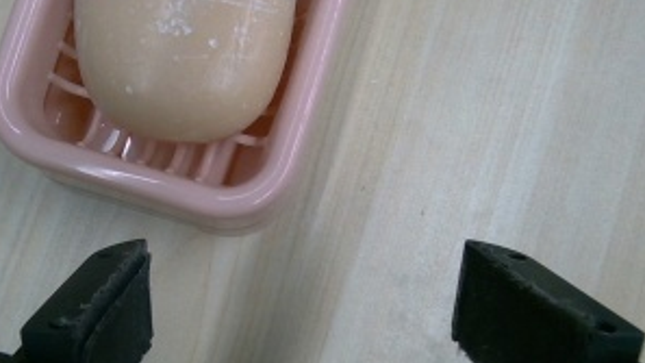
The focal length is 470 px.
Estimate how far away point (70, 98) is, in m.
0.140
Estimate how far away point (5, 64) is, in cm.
12.2
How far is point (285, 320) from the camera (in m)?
0.152
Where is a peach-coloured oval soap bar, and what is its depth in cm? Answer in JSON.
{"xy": [181, 40], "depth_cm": 11.2}
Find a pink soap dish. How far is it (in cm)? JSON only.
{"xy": [222, 196], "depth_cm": 12.3}
